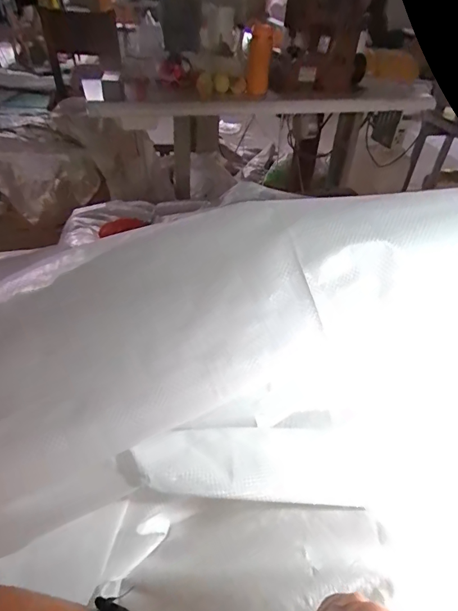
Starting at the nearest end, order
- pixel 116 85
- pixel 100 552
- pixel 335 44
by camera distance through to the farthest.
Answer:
pixel 100 552
pixel 116 85
pixel 335 44

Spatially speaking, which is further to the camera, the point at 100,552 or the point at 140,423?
the point at 100,552

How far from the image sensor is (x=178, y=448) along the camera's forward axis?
11.11 inches

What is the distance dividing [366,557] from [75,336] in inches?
9.58

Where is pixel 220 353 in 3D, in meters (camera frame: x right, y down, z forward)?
(-0.006, 0.033, 0.270)

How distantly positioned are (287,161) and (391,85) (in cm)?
70.1

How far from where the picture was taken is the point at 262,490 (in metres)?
0.255

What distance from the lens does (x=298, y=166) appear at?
2.006m

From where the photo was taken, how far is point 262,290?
0.910 feet

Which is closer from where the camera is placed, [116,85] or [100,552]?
[100,552]

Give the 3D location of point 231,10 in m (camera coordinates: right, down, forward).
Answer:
(0.010, -1.331, 1.776)

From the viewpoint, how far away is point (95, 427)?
262mm

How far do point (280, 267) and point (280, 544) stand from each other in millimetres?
203

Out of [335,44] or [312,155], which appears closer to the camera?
[335,44]

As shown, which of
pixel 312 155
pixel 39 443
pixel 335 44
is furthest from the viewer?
pixel 312 155

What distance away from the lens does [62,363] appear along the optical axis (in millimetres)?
271

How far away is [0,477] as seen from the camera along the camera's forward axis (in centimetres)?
25.6

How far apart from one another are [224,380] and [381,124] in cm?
151.5

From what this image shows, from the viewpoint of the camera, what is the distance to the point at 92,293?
0.283 metres

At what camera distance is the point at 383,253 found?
28.5cm

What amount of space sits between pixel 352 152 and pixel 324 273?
1.540m

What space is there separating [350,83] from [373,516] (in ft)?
4.699

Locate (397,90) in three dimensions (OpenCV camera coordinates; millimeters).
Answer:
(745, -951, 1742)
